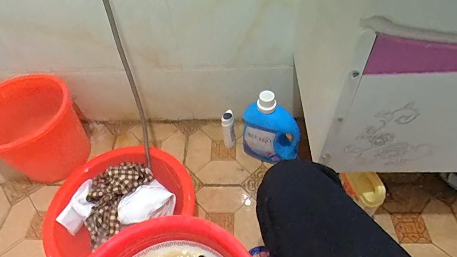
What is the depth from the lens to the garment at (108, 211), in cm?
89.6
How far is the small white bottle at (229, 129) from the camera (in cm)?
108.8
